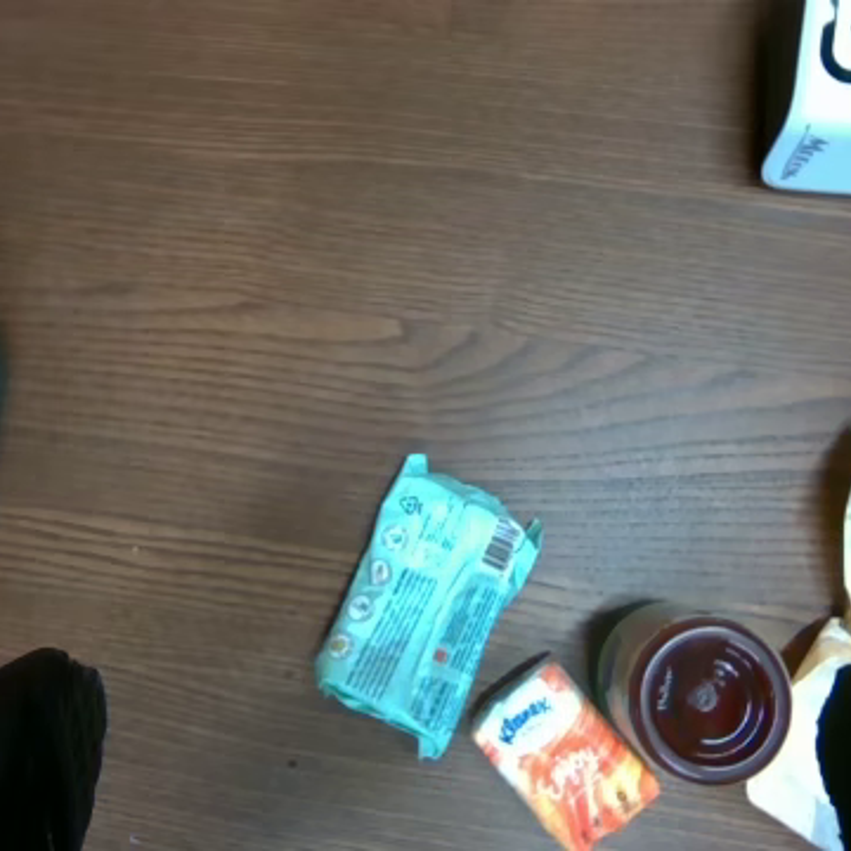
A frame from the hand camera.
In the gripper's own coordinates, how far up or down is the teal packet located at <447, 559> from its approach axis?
Down 14.5cm.
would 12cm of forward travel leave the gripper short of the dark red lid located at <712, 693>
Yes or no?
Yes.
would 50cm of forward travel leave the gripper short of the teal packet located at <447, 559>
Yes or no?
No.
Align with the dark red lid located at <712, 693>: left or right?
Right.
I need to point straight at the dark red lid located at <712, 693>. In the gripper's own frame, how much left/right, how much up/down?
Right 10.0cm and down 15.0cm.
